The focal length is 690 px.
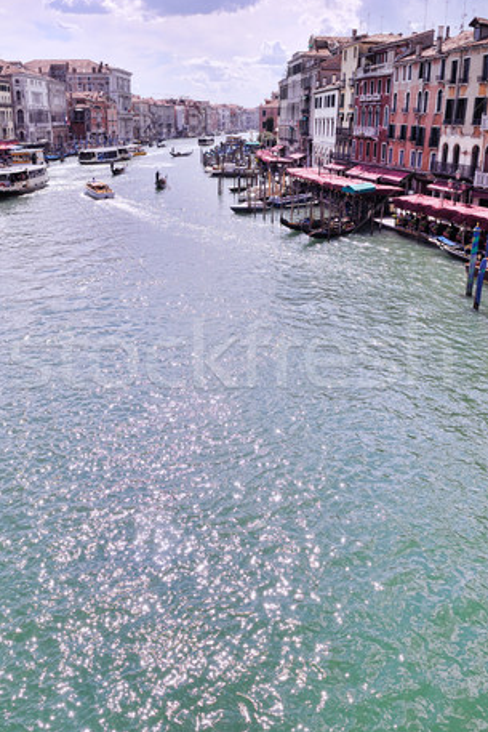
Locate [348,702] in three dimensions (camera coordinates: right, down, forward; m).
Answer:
(1.54, 5.00, 10.35)

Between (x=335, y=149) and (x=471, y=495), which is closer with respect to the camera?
(x=471, y=495)

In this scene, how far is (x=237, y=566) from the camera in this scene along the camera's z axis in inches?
517

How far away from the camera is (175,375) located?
2180 cm

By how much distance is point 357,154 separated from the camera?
62.4m

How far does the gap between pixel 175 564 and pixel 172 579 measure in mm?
394

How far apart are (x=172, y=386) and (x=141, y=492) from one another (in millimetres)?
5898

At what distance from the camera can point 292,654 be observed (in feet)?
36.8

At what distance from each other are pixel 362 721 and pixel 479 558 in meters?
4.78

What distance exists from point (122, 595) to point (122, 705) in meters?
2.37

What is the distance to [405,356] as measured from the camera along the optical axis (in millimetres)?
23722

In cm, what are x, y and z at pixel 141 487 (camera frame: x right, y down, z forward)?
(-232, 276, 1562)

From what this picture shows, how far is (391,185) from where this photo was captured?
50.5 meters

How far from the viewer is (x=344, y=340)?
25.3 metres

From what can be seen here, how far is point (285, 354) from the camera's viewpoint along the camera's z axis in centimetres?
2376

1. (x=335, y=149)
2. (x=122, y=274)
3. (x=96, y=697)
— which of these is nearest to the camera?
(x=96, y=697)

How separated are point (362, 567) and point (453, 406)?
8.15 metres

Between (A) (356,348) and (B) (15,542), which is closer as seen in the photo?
(B) (15,542)

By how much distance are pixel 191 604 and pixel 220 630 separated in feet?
2.60

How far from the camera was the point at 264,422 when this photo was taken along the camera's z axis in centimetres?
1873

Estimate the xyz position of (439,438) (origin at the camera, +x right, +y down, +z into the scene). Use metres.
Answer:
(5.08, 1.87, 18.06)

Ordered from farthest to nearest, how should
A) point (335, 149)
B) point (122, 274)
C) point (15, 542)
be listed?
1. point (335, 149)
2. point (122, 274)
3. point (15, 542)

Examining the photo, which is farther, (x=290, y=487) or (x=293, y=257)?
(x=293, y=257)
